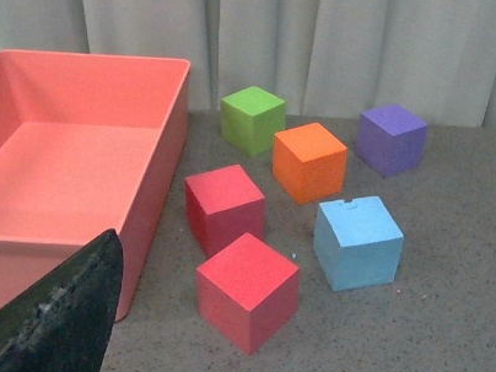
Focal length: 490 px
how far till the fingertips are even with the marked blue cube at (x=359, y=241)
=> 24.9 centimetres
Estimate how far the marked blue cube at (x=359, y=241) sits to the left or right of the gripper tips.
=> right 5.9 centimetres
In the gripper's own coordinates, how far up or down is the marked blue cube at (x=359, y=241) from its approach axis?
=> down 20.3 centimetres
